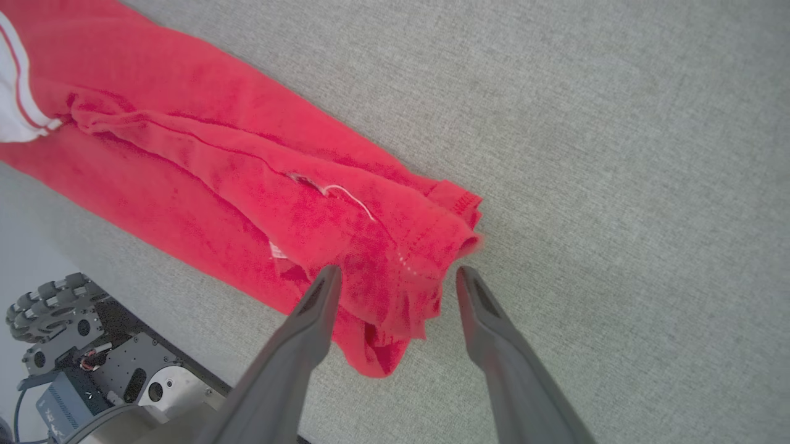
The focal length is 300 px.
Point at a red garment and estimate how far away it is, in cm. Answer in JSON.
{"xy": [190, 152], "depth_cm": 15.7}
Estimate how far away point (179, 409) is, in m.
0.368
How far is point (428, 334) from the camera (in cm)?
16.0
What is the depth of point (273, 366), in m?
0.067
